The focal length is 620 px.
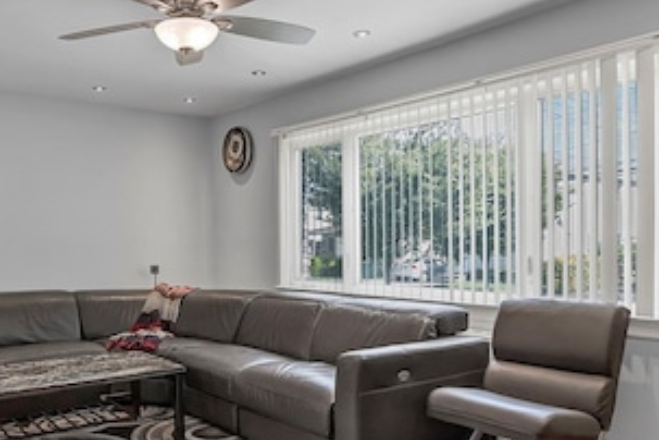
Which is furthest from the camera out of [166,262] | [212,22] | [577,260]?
[166,262]

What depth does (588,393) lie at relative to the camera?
302 centimetres

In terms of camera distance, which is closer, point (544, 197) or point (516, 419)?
point (516, 419)

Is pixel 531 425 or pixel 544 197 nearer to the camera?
pixel 531 425

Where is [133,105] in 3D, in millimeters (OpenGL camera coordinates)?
(-1815, 1047, -5506)

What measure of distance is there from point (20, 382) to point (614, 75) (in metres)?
3.46

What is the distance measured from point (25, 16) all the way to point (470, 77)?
265 centimetres

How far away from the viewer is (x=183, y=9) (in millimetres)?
2715

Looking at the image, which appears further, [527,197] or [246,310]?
[246,310]

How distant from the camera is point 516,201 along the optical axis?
3.76 metres

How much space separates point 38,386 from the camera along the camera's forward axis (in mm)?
3030

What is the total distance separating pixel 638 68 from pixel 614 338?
1320mm

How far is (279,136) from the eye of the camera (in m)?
5.32

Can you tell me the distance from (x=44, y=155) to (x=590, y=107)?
410cm

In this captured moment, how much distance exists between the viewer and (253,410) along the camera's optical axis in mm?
3594

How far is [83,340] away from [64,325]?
200mm

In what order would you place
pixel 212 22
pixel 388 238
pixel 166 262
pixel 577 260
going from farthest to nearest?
pixel 166 262, pixel 388 238, pixel 577 260, pixel 212 22

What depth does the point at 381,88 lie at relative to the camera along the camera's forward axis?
458 cm

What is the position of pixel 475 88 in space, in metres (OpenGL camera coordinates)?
(0.85, 0.79, -3.94)

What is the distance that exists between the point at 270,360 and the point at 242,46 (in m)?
2.01

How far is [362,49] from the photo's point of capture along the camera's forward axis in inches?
166

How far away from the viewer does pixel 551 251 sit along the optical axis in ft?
11.8

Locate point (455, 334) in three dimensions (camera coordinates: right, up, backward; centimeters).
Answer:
(71, -67, -371)
